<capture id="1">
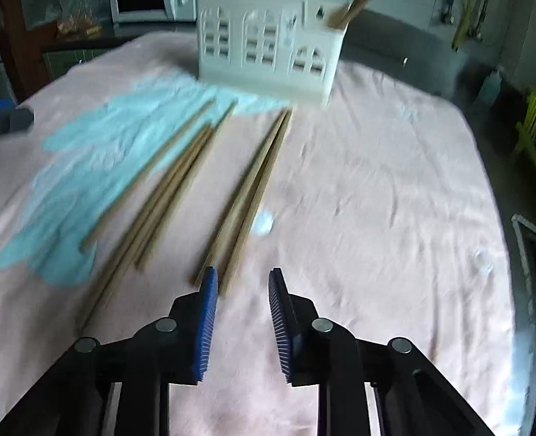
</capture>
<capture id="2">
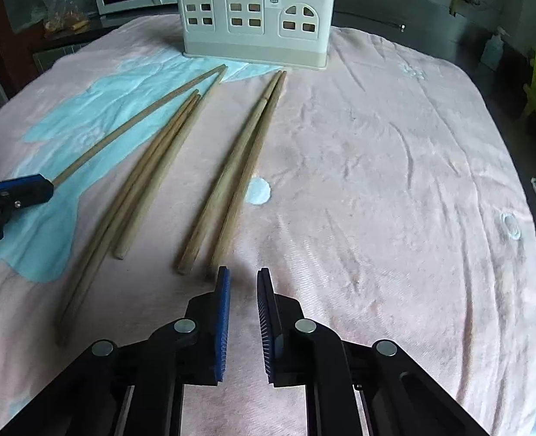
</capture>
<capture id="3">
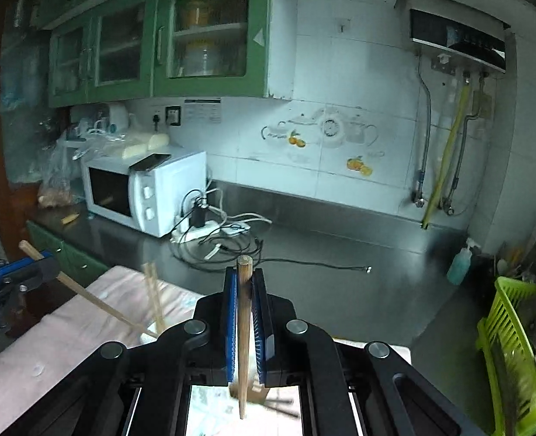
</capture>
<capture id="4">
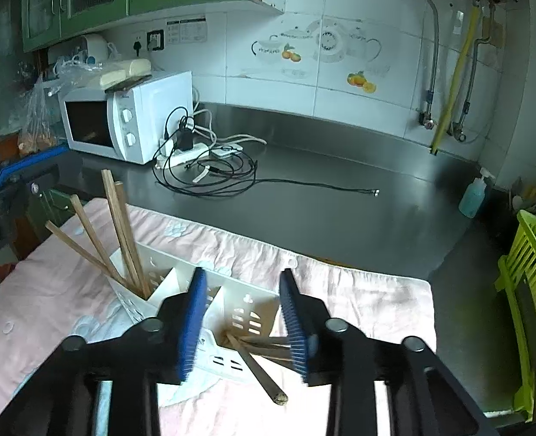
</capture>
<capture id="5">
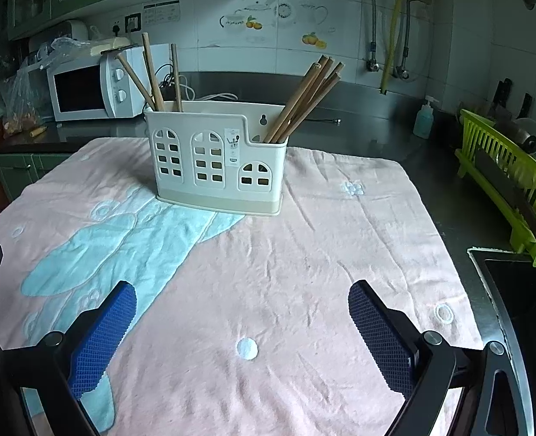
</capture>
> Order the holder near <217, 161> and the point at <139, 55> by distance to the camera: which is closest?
The holder near <217, 161>.
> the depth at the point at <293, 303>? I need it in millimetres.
~266 mm.
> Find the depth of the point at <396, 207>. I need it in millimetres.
~423 mm.
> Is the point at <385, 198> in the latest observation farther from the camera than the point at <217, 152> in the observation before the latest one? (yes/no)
No.
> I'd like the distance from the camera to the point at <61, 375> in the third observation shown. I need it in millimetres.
~324 mm.
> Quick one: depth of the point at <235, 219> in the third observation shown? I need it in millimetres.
~1045 mm.
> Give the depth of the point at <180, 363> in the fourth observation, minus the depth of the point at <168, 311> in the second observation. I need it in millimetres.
-59 mm.
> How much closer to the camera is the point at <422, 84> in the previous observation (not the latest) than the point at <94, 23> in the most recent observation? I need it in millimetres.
129 mm.
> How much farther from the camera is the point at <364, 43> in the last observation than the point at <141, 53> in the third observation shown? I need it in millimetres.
195 mm.
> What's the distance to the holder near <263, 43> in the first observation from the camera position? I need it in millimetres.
~278 mm.
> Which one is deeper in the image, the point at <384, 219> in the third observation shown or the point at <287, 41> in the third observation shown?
The point at <384, 219> in the third observation shown.
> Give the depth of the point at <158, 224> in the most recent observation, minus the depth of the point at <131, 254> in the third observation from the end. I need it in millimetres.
-418 mm.
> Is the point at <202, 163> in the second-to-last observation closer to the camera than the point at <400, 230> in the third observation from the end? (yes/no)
Yes.
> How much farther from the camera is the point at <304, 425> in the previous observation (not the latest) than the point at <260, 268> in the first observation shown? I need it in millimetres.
75 mm.
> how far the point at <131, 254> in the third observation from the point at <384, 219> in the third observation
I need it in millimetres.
~896 mm.
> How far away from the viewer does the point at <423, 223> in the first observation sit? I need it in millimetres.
~224 mm.
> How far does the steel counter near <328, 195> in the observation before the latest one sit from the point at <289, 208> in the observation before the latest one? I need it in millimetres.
~130 mm.
